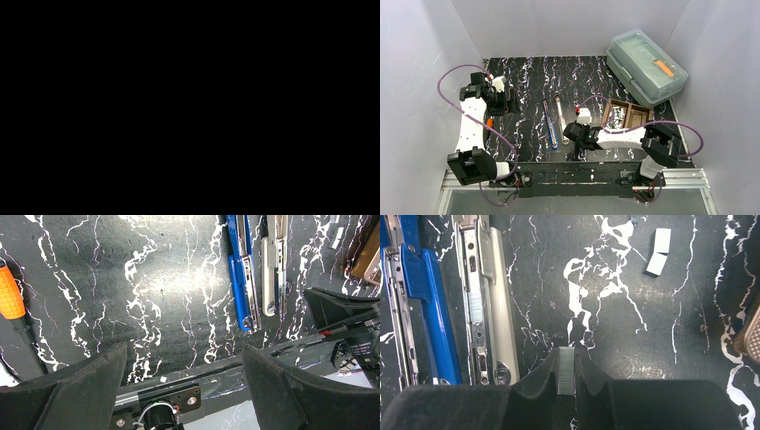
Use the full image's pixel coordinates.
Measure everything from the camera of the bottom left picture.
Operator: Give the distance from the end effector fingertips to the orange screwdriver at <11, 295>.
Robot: My estimate: 22.3 centimetres.
